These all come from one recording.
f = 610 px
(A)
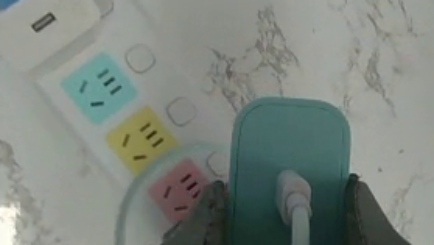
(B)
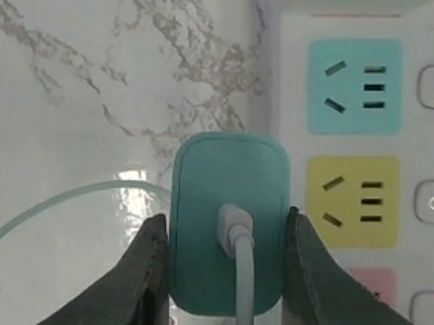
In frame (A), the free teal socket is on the left.
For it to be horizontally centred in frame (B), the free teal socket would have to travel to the left.
